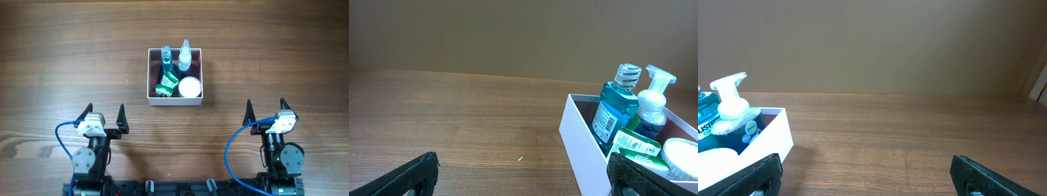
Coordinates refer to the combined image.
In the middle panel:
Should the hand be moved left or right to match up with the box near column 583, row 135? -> Going by the photo, right.
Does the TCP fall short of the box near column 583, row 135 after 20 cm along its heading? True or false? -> False.
